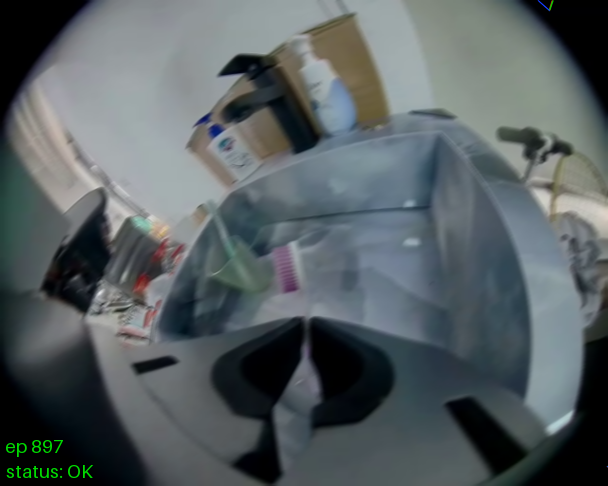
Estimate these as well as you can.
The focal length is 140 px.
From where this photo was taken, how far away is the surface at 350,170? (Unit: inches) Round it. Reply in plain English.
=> The camera's distance to the surface at 350,170 comes out to 8 in.
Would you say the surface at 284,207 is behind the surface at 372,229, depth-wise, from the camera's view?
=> Yes
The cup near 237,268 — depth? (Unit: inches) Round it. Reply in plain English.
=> The image puts the cup near 237,268 at a depth of 9 in.
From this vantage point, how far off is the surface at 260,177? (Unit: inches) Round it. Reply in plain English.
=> The surface at 260,177 sits 10 in from the camera.
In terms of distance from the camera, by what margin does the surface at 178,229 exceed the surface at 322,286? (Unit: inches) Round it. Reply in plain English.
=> The camera's distance to the surface at 178,229 is greater than its distance to the surface at 322,286 by 22 in.
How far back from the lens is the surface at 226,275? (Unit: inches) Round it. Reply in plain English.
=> The surface at 226,275 sits 9 in from the camera.
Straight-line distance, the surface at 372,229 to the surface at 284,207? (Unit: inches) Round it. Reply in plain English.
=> The actual distance between the surface at 372,229 and the surface at 284,207 is close to 8 in.
